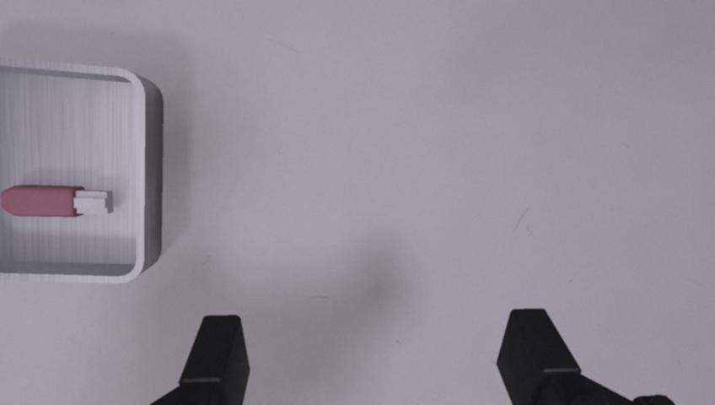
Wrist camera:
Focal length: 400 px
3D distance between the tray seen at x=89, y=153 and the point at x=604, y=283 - 31.8 cm
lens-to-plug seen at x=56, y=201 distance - 20.3 cm
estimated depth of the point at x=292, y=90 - 22.6 cm
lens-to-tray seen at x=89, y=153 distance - 21.5 cm
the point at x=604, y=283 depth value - 26.4 cm
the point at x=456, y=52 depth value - 23.5 cm
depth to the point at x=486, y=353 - 26.1 cm
